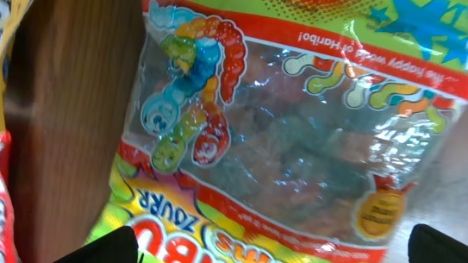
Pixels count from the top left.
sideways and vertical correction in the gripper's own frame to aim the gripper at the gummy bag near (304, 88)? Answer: 0.5 in right, 1.9 in up
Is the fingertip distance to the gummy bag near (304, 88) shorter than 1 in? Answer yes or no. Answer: no
